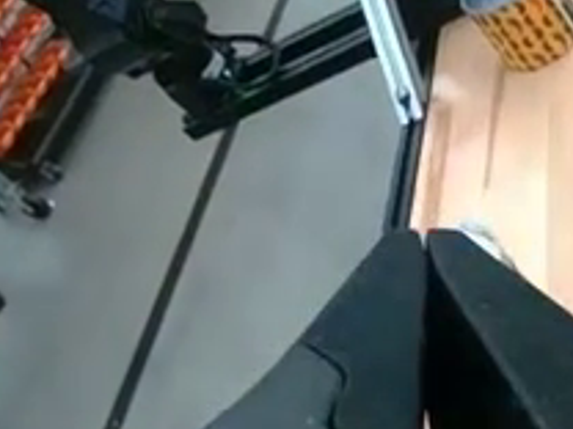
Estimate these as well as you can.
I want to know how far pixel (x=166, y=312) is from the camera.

The range from the camera to pixel (x=166, y=312) is 2.47m.

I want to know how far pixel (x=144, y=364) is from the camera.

The range from the camera to pixel (x=144, y=364) is 2.36m.

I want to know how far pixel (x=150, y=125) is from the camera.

The range from the camera to pixel (x=150, y=125) is 3.44m.

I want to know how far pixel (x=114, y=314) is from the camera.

The range from the camera to pixel (x=114, y=314) is 2.65m.

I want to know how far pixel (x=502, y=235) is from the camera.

The range from the camera to pixel (x=502, y=235) is 0.51m.

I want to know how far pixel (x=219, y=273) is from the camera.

The range from the camera to pixel (x=219, y=273) is 2.41m.

